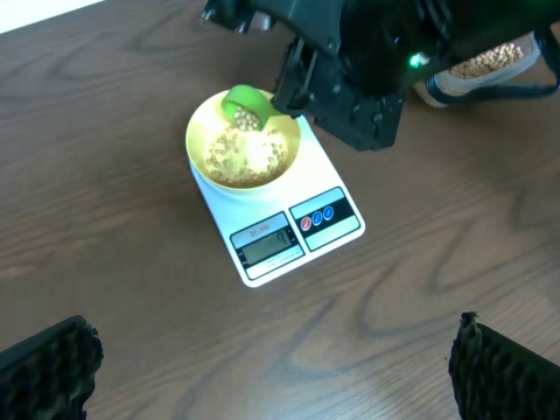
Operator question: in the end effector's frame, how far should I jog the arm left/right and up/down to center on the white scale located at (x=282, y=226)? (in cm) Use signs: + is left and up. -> (-0.4, -13.0)
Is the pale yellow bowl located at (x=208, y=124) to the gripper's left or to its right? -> left
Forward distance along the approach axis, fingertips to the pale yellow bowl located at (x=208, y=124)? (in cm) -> 34.5
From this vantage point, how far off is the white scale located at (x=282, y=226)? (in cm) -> 42.2
